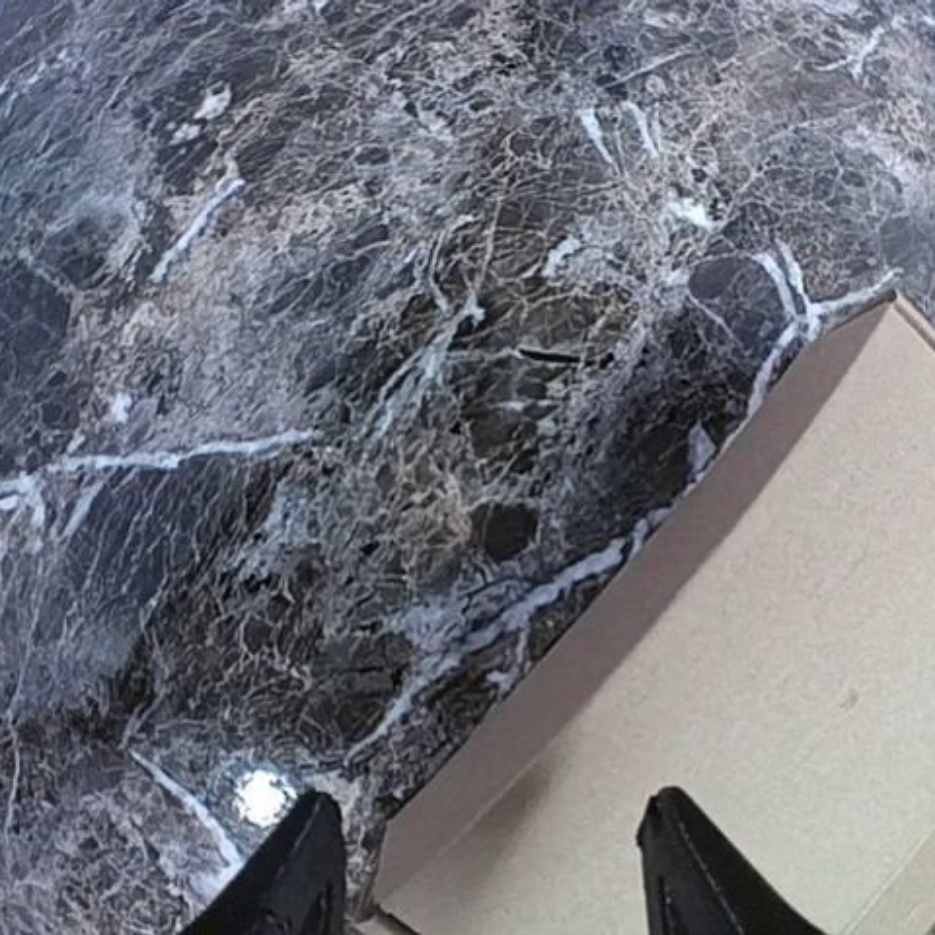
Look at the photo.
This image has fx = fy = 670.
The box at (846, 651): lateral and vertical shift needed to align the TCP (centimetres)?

right by 7.2 cm, up by 0.3 cm

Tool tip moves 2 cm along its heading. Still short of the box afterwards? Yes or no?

yes

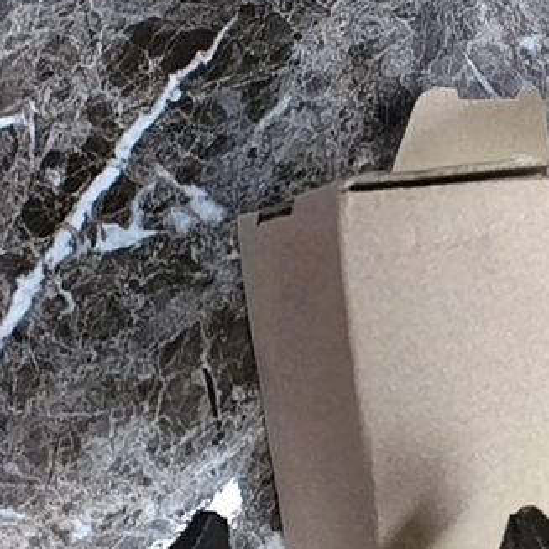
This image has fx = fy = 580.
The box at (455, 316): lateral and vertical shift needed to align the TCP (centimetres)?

right by 1.5 cm, up by 2.9 cm

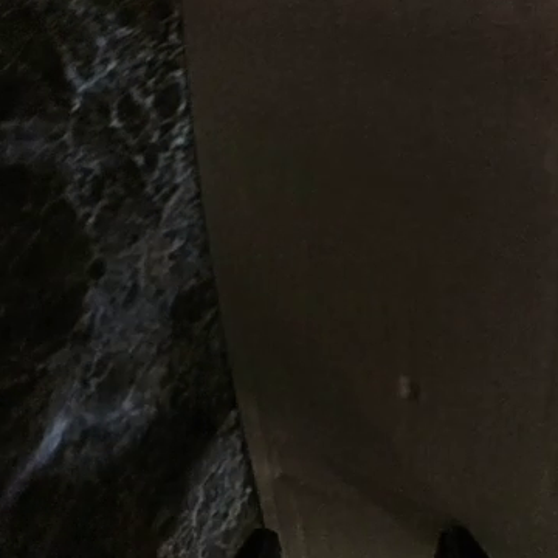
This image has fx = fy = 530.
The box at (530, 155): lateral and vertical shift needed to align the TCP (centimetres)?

right by 2.0 cm, up by 7.4 cm

